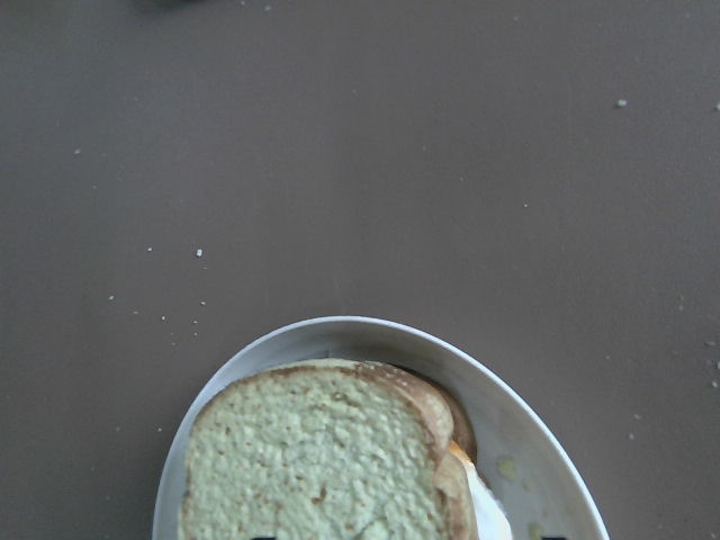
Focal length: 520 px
distance from camera to pixel x=239, y=45? About 316 mm.
From the camera's viewpoint, is pixel x=23, y=233 closer in than pixel x=203, y=341? Nope.
Is pixel x=78, y=504 nearer to the camera than pixel x=461, y=335, or the other way round? Pixel x=461, y=335.
pixel x=536, y=261 further from lens than pixel x=96, y=255 Nope.
Tell me the distance between pixel x=78, y=504 and pixel x=96, y=255. About 158 mm.
